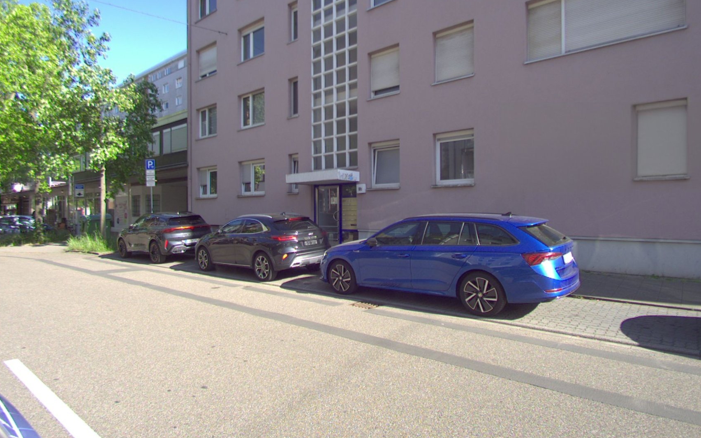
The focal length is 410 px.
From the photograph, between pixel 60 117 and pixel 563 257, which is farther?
pixel 60 117

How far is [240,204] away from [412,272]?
1172 cm

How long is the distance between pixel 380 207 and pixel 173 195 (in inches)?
821

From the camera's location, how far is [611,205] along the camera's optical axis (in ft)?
29.0

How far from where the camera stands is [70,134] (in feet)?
54.5

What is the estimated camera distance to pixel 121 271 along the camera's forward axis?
11279 millimetres

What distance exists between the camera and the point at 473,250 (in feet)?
20.3

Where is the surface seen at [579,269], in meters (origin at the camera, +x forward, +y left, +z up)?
(6.37, -3.43, -0.73)

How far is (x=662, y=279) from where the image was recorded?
8.13 metres

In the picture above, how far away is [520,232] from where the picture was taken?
236 inches

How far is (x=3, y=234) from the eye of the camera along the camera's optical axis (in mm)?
21234

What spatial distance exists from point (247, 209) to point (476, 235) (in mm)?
12106

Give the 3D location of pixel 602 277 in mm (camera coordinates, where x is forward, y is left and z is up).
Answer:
(8620, -5106, -1150)

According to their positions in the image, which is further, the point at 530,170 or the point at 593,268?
the point at 530,170

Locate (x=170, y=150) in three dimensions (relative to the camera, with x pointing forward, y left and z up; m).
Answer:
(25.10, 11.32, 4.20)

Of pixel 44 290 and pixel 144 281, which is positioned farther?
pixel 144 281

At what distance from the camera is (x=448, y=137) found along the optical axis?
11275 millimetres

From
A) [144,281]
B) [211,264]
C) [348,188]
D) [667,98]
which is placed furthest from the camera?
[348,188]

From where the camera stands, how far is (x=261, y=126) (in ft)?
52.9

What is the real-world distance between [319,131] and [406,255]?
29.6ft

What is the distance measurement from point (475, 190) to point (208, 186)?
1292 centimetres

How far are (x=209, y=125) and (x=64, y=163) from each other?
258 inches

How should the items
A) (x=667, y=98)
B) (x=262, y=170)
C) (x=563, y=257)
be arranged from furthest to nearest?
(x=262, y=170) → (x=667, y=98) → (x=563, y=257)
